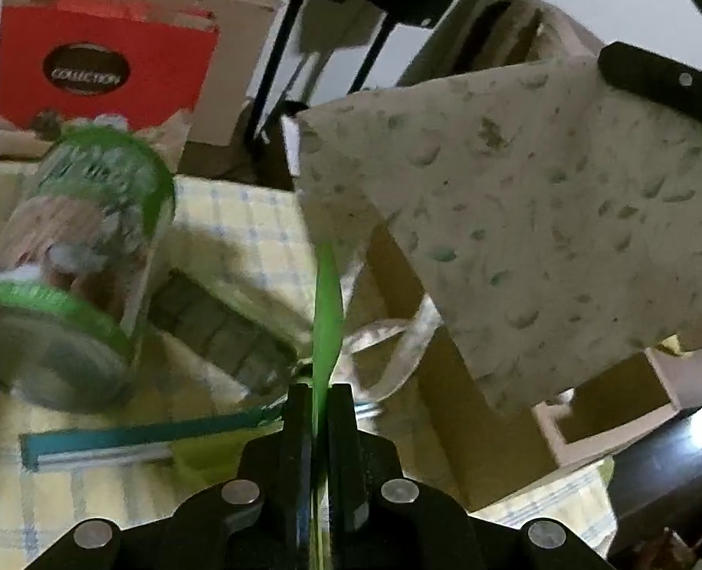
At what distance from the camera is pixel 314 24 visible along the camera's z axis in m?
0.995

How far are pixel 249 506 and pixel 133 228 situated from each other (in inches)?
7.66

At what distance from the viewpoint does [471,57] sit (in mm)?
1061

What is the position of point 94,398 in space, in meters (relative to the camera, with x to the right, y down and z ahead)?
(-0.134, 0.061, 0.219)

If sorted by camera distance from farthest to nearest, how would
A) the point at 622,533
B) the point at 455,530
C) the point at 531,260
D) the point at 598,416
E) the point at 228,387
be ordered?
1. the point at 622,533
2. the point at 598,416
3. the point at 228,387
4. the point at 531,260
5. the point at 455,530

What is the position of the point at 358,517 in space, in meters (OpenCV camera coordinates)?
(0.002, 0.040, 0.074)

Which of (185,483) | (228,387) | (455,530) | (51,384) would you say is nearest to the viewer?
(455,530)

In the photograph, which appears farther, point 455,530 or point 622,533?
point 622,533

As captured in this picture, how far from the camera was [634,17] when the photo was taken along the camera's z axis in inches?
43.22

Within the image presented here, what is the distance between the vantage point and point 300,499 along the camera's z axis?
2.99 inches

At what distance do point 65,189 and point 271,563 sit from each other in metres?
0.219

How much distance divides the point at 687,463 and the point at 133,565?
2.274 m

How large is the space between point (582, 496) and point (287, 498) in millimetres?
394

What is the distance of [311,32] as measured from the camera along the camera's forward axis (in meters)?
1.012

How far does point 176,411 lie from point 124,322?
0.085 m

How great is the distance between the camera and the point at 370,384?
0.344 meters

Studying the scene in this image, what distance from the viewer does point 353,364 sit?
1.148ft

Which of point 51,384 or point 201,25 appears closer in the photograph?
point 51,384

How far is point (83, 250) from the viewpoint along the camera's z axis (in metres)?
0.194

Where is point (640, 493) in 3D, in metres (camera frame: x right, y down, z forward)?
(1.029, 0.726, 1.324)

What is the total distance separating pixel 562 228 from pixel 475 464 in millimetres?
200

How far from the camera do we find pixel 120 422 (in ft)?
0.788

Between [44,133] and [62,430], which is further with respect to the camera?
[44,133]
